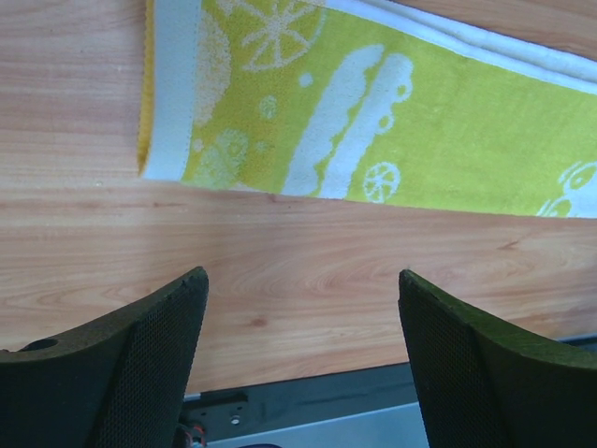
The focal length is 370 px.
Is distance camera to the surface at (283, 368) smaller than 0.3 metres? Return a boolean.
False
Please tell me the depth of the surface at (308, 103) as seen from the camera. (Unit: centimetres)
The camera is 21.7 centimetres from the surface at (308, 103).
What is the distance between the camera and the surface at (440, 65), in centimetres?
Estimated at 22.1 centimetres.
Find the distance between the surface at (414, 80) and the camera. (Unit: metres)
Somewhere near 0.224 metres.
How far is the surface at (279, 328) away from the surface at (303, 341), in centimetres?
4.0 centimetres or so.
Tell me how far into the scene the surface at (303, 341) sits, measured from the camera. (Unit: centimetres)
Maybe 38.3 centimetres.
